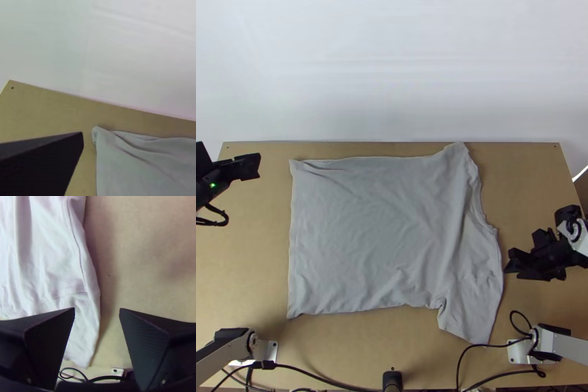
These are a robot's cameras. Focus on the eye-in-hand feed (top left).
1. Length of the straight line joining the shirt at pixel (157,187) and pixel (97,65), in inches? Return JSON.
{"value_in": 12.1}
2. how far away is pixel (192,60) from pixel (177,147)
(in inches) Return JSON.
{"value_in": 8.7}
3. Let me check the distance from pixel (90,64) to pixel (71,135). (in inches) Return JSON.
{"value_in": 15.2}
